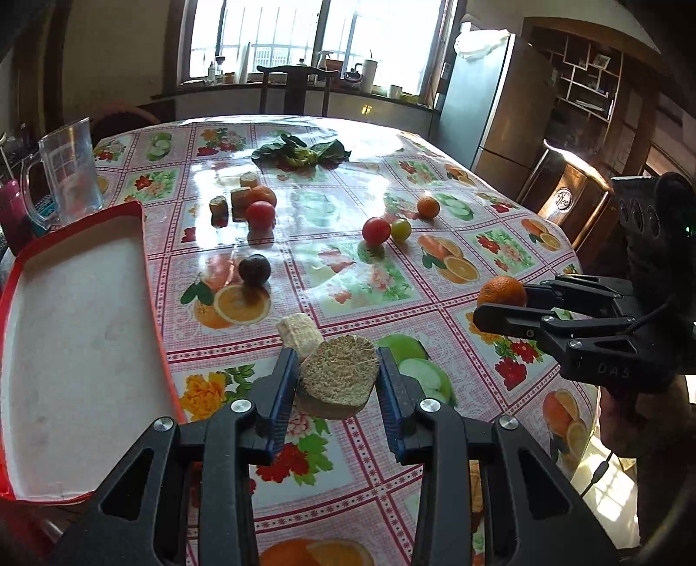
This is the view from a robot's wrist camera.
For this image, determine the depth of the rough brown chunk at (338, 377).
It's roughly 98 mm from the lens.
How far is the flowery table at (339, 278) to the rough brown chunk at (338, 377)?
I get 156 mm.
Which is nearer to the camera, would you say: the flowery table at (339, 278) or the spot at (293, 495)?
That would be the spot at (293, 495).
Tell me whether the spot at (313, 446) is closer to the camera than the spot at (489, 151).
Yes.
how far between the spot at (537, 438) and the spot at (449, 413)
About 181 mm, straight-line.
camera to the spot at (537, 438) distance pls
About 149 mm from the camera.
Which object has the greater depth, the spot at (296, 137) or the spot at (449, 413)?
I'd go with the spot at (296, 137).
